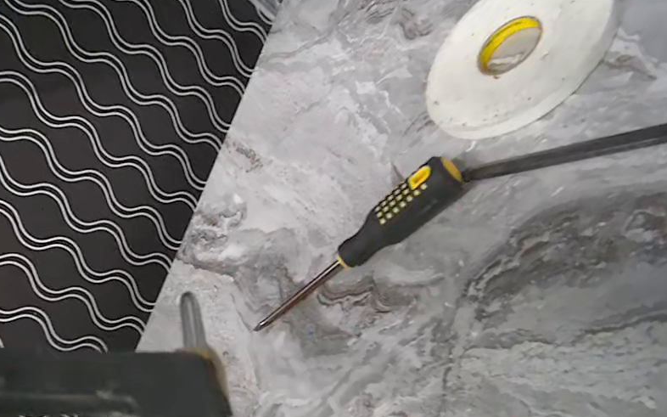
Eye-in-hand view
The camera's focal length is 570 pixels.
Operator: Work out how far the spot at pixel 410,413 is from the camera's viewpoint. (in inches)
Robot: Maybe 13.4 inches.
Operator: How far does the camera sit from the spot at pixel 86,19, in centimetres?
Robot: The camera is 63.3 centimetres from the spot at pixel 86,19.
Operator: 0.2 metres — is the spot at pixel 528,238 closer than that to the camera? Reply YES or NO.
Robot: NO
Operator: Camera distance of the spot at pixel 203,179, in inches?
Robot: Looks like 28.8 inches.
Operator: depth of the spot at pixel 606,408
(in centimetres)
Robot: Somewhere near 28.4 centimetres.
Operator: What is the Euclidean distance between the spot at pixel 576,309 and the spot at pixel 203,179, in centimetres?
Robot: approx 51.2 centimetres
